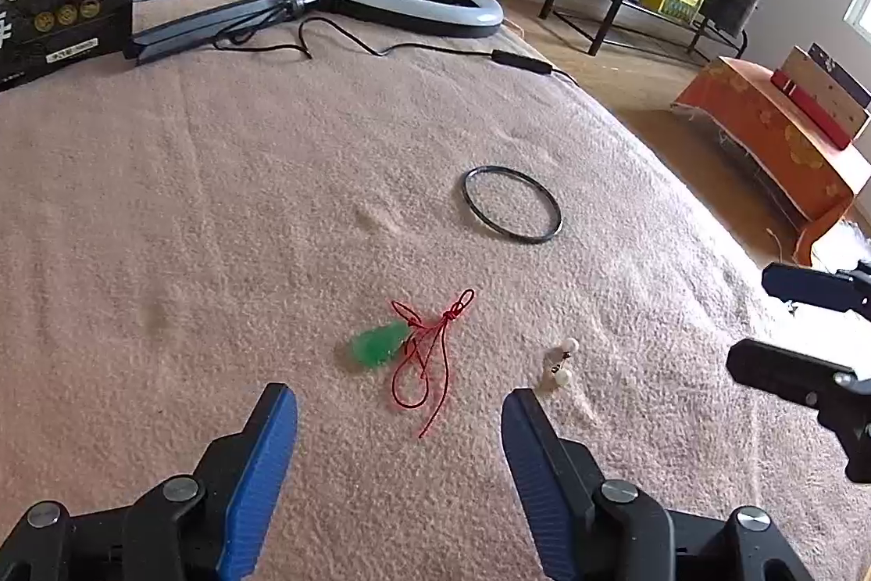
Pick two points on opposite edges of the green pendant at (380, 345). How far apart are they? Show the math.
Actual size ≈ 2.7 cm
Edge pixels: (352, 355), (407, 337)
Size in pixels = √((407 - 352)² + (355 - 337)²) = 58 px
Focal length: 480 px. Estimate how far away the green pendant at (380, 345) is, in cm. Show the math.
Depth = focal length × actual size / size in pixels = 480 × 2.7 / 58 = 22.3 cm
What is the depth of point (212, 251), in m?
0.227
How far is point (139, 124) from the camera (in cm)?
27.5
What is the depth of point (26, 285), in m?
0.185
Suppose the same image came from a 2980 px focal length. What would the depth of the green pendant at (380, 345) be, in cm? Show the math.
Depth = focal length × actual size / size in pixels = 2980 × 2.7 / 58 = 138.7 cm
